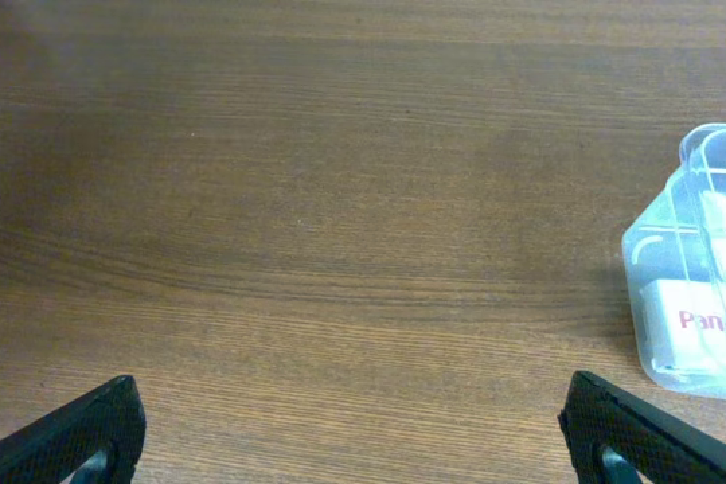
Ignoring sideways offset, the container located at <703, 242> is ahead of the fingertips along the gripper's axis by 4.7 inches.
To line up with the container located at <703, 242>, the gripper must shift right.
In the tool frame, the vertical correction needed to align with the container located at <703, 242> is 0.8 inches down.
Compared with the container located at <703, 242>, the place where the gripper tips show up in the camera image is lower.
